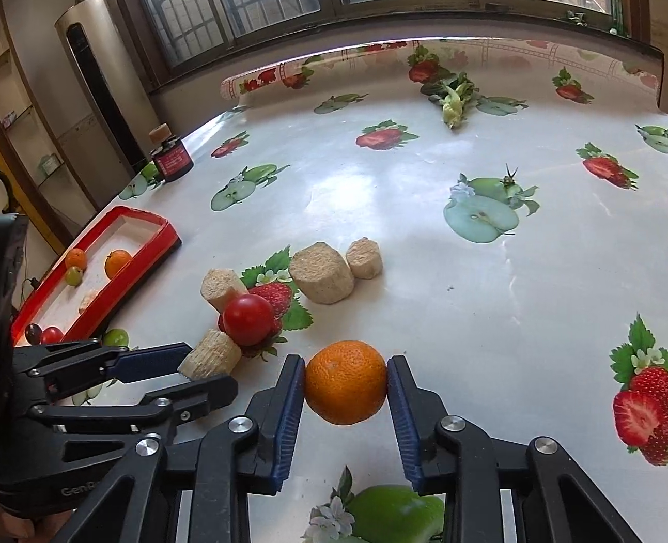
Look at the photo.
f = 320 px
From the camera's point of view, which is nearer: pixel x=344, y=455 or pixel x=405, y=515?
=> Pixel x=405, y=515.
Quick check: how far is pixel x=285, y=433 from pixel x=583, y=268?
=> Roughly 211 millimeters.
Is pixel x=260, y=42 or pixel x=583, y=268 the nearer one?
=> Pixel x=583, y=268.
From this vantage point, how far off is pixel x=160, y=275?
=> Roughly 286 millimeters.
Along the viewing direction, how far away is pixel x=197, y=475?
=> Roughly 56 millimeters.
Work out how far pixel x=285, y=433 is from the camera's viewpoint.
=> Roughly 78 millimeters.
